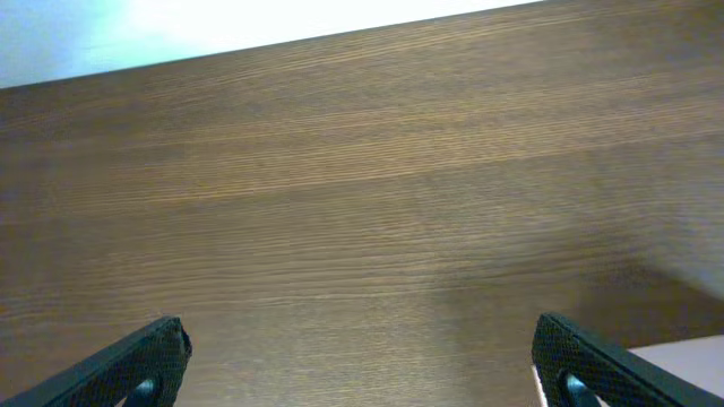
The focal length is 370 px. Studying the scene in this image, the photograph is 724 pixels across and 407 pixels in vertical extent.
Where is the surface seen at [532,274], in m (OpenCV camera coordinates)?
(0.142, 0.059, 0.308)

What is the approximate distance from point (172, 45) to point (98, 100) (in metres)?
0.106

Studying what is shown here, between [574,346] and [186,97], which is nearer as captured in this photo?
[574,346]

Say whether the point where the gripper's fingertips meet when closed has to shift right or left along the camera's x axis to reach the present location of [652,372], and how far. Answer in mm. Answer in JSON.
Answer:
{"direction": "right", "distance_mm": 51}

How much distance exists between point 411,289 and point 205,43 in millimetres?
301

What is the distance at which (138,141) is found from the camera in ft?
1.200

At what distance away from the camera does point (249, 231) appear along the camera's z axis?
0.340 m

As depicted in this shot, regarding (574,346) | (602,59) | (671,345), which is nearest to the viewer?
(574,346)

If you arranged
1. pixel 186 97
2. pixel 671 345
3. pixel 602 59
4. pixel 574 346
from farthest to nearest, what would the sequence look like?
pixel 186 97, pixel 602 59, pixel 671 345, pixel 574 346

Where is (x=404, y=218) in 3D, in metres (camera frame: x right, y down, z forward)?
(0.036, 0.013, 0.327)

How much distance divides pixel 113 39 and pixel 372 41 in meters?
0.238

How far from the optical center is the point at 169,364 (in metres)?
0.087

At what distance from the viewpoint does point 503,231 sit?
316 mm

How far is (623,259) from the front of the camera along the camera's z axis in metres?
0.302

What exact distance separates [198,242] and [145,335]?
0.933ft

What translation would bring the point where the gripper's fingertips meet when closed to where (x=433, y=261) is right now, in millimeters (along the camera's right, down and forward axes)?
(62, 16, 223)

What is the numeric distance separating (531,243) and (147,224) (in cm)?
35.3

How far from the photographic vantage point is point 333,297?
322 millimetres

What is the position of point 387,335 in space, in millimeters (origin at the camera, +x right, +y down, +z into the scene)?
(21, 112, 313)

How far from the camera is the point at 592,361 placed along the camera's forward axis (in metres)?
0.073

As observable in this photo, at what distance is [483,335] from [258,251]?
209 millimetres

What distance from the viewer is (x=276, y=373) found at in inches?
12.50

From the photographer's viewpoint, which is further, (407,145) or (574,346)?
(407,145)

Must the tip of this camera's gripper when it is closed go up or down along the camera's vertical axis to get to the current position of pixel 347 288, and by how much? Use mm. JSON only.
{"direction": "down", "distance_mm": 40}

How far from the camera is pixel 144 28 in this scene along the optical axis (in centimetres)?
32.1

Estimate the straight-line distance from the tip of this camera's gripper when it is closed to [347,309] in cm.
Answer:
23.2

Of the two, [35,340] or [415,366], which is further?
[35,340]
